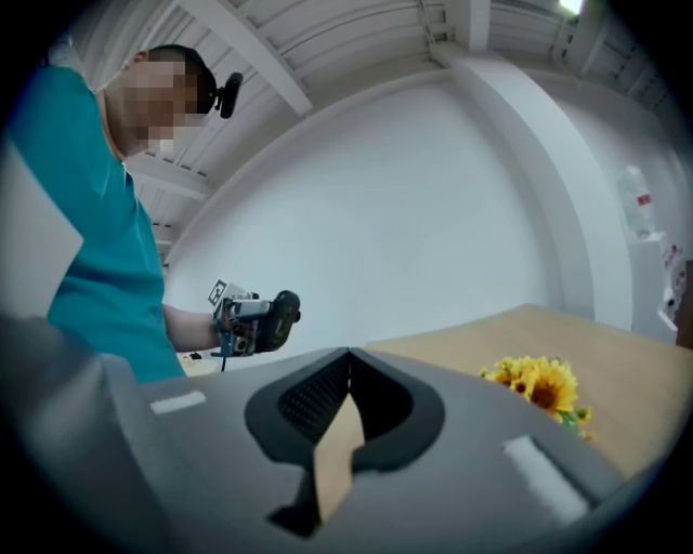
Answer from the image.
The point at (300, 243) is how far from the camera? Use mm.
1183 mm
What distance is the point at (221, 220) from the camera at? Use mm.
1653 mm
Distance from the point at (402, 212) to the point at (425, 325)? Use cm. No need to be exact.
67 cm
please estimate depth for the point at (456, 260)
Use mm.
801 mm
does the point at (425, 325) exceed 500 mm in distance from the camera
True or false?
True
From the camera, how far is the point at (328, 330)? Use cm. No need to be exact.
109 cm
